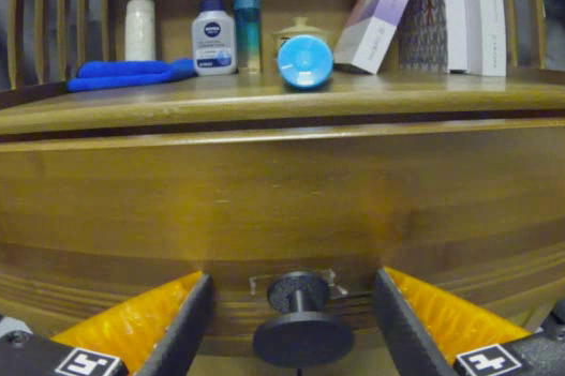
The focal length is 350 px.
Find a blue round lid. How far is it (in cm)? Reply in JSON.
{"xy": [303, 55], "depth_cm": 18.2}
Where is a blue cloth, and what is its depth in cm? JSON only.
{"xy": [103, 74], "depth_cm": 35.9}
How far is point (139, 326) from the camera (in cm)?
9.4
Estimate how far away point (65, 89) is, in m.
0.347
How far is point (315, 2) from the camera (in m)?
0.493
